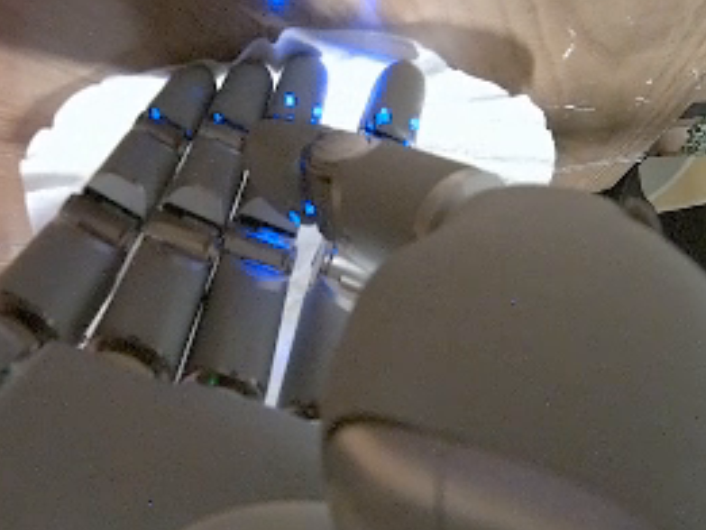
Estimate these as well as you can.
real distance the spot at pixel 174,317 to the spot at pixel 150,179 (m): 0.027
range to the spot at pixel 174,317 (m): 0.100
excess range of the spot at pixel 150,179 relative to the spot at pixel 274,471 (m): 0.045
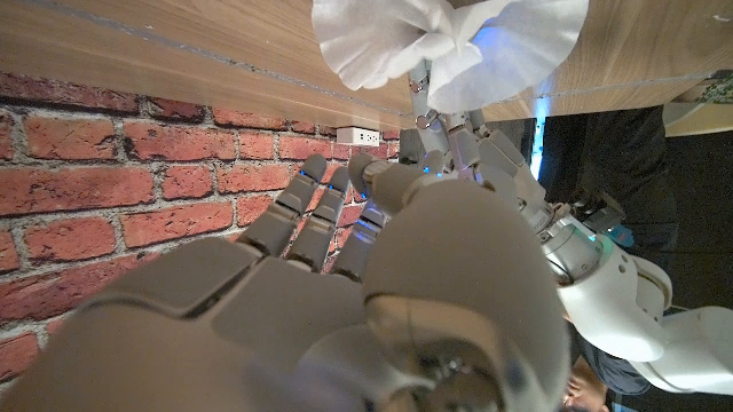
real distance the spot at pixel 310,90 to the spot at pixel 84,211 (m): 0.379
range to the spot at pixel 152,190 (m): 0.441
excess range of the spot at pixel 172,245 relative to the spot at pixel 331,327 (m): 0.410
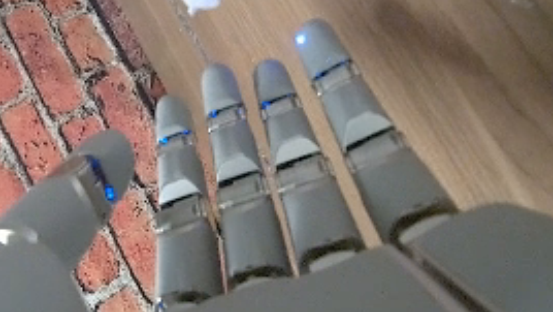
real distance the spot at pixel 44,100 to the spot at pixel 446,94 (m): 0.596
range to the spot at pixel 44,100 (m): 0.619
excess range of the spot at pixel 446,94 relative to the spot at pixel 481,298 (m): 0.109
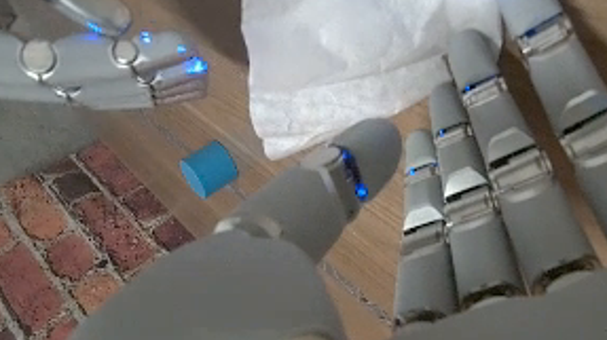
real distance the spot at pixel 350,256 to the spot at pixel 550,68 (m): 0.201
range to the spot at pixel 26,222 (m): 0.865
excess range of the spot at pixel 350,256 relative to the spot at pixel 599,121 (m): 0.200
